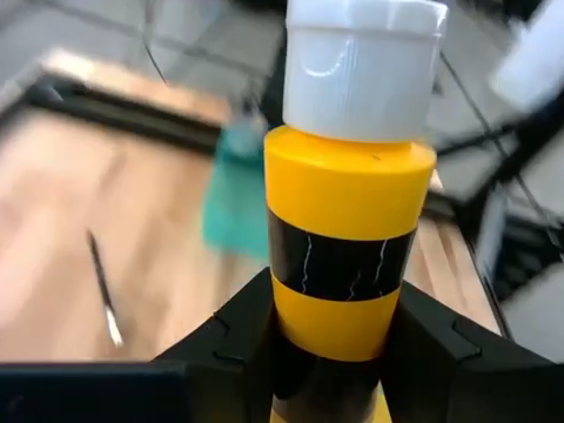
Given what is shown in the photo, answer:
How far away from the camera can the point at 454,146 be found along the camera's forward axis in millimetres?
579

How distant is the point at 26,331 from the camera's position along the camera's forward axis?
0.350 metres

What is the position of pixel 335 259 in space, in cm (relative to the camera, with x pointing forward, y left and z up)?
(6.9, -1.0, -0.9)

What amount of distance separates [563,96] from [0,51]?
2620 millimetres

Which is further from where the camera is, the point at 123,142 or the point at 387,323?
the point at 123,142

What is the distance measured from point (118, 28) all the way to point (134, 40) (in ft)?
0.577

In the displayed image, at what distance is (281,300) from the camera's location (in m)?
0.080

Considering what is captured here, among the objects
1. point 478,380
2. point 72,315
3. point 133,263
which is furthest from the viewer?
point 133,263

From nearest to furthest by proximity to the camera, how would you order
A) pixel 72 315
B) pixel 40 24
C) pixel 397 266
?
pixel 397 266, pixel 72 315, pixel 40 24

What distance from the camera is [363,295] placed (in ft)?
0.238

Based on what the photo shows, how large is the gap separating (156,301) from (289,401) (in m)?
0.353

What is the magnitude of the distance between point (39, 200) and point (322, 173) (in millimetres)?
490

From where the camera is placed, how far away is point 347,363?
80 mm

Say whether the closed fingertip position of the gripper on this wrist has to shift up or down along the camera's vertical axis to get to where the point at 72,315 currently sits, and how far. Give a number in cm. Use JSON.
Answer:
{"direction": "down", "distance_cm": 8.2}

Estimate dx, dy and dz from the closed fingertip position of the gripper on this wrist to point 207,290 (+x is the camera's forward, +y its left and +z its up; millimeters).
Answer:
(328, 98, -71)

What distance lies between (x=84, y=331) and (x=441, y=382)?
1.254 ft

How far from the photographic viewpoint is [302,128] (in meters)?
0.066

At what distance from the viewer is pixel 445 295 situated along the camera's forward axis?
55.2 centimetres

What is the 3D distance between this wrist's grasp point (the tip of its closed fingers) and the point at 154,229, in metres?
0.404

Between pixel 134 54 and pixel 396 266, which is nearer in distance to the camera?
pixel 396 266

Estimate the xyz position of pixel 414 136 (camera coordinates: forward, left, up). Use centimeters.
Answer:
(6.6, -2.3, 1.3)

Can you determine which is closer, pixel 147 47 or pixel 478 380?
pixel 478 380

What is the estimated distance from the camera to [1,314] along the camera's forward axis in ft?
1.161

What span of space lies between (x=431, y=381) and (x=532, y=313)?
2.301 metres

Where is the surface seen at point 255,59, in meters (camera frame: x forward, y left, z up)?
(2.998, 0.206, 1.194)

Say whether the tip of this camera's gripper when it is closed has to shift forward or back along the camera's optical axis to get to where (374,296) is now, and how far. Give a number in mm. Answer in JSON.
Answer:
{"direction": "back", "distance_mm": 36}

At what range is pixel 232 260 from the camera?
0.479m
